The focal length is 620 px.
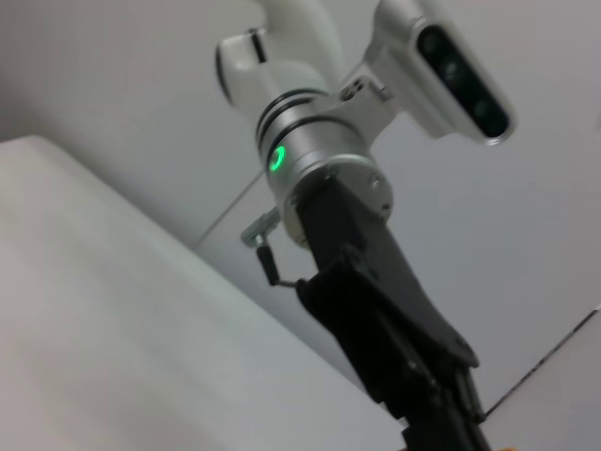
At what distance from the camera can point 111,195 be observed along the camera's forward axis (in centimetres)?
70.6

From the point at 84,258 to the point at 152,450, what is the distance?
7.71 inches

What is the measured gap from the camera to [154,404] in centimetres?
43.7

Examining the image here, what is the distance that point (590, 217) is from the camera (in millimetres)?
789

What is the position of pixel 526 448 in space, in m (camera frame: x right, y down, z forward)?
(0.279, 0.275, 0.773)

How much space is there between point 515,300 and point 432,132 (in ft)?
1.979

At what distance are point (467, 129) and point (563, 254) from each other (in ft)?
2.013

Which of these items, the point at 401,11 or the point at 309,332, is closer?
the point at 401,11

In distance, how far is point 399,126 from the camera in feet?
2.448

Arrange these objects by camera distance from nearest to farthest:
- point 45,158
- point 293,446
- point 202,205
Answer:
point 293,446 < point 45,158 < point 202,205

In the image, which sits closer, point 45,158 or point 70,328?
point 70,328

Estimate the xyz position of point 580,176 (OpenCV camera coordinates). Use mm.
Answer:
(349, -61, 774)

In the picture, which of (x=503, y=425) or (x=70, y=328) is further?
(x=503, y=425)

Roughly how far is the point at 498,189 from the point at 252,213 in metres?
0.307

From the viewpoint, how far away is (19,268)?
1.459ft

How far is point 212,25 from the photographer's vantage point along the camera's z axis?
70.0cm

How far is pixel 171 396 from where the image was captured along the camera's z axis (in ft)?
1.506

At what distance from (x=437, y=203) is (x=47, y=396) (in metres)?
0.535

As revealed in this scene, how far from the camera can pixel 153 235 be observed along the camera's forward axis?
702 millimetres

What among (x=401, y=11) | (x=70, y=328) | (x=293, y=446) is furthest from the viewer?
(x=293, y=446)

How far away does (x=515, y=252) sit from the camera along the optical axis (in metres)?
0.799

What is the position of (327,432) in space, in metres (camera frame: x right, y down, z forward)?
(0.027, 0.206, 0.622)

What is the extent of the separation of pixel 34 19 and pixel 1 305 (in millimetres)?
416
